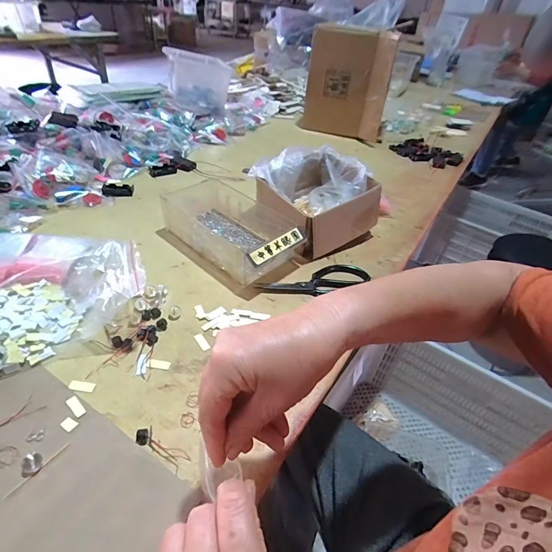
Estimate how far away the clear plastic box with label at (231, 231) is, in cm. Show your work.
Edge pixels: (164, 193), (279, 279)
Real size ≈ 25.0 cm
Size in pixels = sqrt((279 - 164)^2 + (279 - 193)^2) = 144 px
Focal length ≈ 340 px
Distance = focal length * real size / size in pixels = 340 * 25.0 / 144 = 59.0 cm
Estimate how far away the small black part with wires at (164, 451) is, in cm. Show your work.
Edge pixels: (135, 432), (179, 466)
Real size ≈ 5.5 cm
Size in pixels = sqrt((179 - 135)^2 + (466 - 432)^2) = 56 px
Distance = focal length * real size / size in pixels = 340 * 5.5 / 56 = 33.4 cm
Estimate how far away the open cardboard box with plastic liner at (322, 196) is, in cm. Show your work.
Edge pixels: (282, 150), (357, 238)
Real size ≈ 22.1 cm
Size in pixels = sqrt((357 - 282)^2 + (238 - 150)^2) = 116 px
Distance = focal length * real size / size in pixels = 340 * 22.1 / 116 = 64.8 cm
